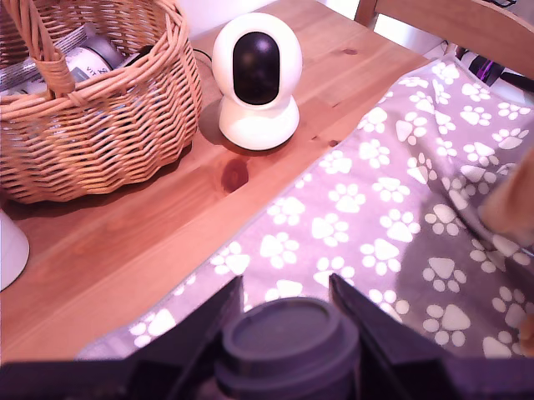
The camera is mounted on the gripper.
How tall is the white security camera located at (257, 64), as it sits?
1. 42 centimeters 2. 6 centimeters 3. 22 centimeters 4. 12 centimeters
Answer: 4.
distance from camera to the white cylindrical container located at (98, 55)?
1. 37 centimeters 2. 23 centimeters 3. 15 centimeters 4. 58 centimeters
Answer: 1.
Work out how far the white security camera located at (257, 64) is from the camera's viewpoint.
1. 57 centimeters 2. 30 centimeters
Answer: 2.
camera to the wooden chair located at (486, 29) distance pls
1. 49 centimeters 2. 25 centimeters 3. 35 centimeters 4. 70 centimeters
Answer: 1.
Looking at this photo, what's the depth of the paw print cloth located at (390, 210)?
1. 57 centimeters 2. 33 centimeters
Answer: 2.
